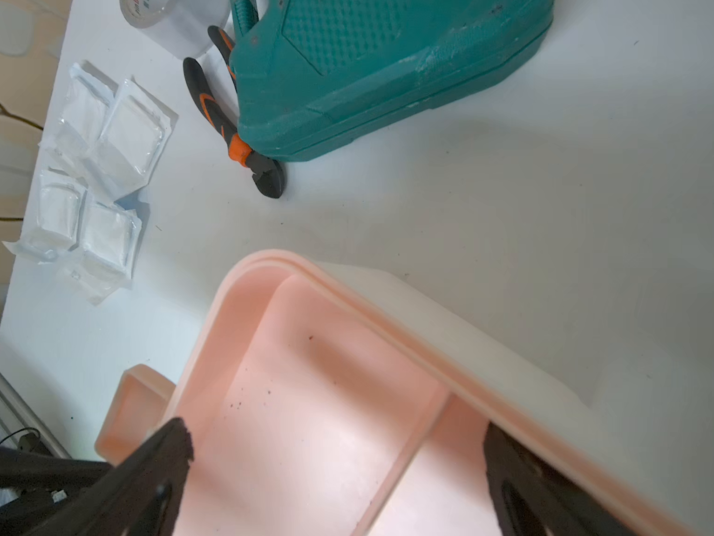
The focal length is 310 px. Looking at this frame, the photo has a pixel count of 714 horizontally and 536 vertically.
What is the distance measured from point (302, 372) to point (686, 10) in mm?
258

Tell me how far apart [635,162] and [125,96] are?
1.456 ft

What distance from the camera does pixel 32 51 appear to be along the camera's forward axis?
40.1cm

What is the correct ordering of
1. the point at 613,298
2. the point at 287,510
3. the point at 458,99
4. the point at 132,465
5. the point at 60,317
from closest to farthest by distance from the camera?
the point at 132,465
the point at 287,510
the point at 613,298
the point at 458,99
the point at 60,317

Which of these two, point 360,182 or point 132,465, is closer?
point 132,465

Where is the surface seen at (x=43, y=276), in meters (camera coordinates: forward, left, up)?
(0.358, 0.393, -0.010)

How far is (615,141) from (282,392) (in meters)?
0.21

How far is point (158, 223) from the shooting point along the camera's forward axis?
11.62 inches

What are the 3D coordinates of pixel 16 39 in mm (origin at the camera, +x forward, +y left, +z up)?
(384, 470, 292)

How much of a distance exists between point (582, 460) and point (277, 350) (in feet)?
0.32

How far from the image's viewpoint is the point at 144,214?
30.3 centimetres

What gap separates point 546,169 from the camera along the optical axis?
0.632ft

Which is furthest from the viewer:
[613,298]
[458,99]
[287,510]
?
[458,99]

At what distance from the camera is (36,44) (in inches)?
15.81

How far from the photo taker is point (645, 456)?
0.18 metres

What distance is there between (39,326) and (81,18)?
36.3 cm

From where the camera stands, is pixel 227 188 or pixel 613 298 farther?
pixel 227 188

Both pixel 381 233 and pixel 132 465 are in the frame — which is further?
pixel 381 233

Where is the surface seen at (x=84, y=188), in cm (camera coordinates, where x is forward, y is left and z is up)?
(33.4, 31.7, 8.6)

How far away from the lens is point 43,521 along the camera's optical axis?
0.15 m

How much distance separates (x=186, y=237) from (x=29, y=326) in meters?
0.28

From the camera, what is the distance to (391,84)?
0.593 ft

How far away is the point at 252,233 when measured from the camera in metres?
0.26
